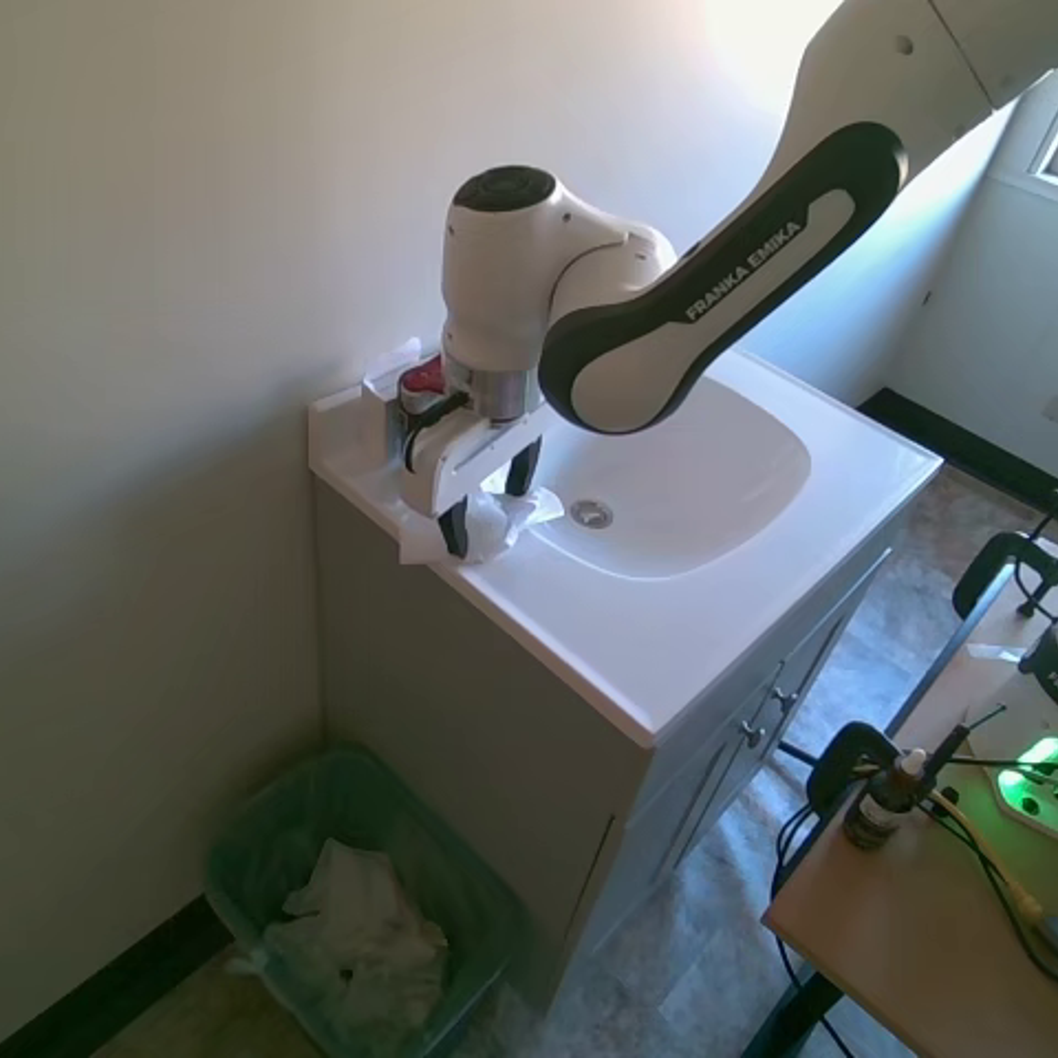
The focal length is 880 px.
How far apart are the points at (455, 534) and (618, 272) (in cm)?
29.8
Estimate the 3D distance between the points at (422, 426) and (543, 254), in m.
0.158
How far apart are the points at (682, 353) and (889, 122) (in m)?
0.170
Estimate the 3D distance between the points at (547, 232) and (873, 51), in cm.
22.0
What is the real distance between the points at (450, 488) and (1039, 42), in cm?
47.9
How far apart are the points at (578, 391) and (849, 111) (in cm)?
22.1
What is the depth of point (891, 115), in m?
0.491
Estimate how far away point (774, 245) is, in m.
0.515
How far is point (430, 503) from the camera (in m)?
0.710
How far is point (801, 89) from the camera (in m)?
0.518
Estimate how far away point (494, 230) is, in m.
0.591
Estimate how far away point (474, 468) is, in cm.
73.8
